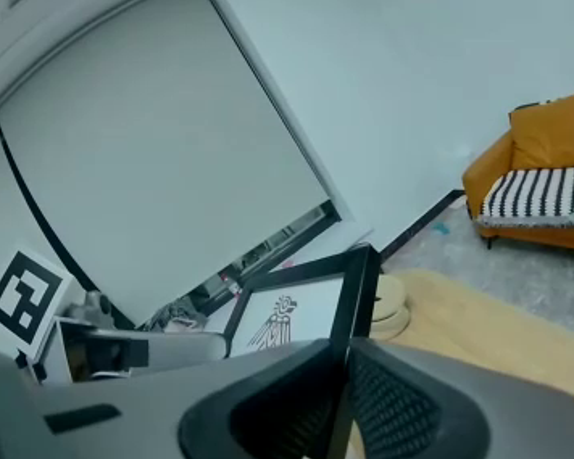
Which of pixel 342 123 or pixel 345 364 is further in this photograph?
pixel 342 123

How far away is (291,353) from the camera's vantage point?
3.73 inches

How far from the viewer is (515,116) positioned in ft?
2.869

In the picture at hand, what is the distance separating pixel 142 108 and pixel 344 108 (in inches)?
51.02

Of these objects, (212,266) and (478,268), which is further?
(212,266)

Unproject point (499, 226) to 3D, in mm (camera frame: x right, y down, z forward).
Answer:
(969, -10, 851)

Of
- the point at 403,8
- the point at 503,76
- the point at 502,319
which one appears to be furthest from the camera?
the point at 403,8

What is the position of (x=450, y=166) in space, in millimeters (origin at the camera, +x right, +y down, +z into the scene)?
(1298, -515, 1622)

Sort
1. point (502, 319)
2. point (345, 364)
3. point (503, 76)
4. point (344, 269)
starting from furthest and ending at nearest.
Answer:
1. point (503, 76)
2. point (502, 319)
3. point (344, 269)
4. point (345, 364)

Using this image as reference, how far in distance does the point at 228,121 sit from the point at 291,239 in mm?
954

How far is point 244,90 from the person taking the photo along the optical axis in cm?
148.3

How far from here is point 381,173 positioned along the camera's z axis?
1565 millimetres

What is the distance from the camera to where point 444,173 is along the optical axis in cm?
165.3

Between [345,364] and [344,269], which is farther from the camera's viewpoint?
[344,269]

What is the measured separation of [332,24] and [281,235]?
1.568 m

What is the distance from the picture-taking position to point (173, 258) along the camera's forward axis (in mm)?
1566

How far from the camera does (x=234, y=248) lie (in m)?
1.614

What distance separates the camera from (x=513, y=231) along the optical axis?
822 mm

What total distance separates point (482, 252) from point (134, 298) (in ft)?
7.369

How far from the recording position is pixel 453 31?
3.218 feet

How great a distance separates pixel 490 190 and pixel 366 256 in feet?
4.097

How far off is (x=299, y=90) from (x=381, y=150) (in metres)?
0.682

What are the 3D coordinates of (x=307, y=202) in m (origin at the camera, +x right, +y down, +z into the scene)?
(0.134, -0.187, 1.636)
